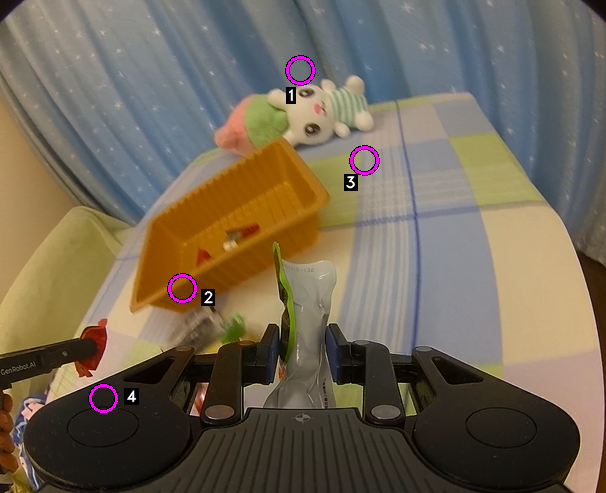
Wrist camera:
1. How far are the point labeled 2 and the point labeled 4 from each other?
Around 27.5 centimeters.
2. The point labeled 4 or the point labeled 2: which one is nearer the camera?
The point labeled 4.
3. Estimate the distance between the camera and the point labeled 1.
Around 56.5 centimeters.
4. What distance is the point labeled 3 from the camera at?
Around 41.9 centimeters.
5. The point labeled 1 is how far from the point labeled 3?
Around 34.6 centimeters.
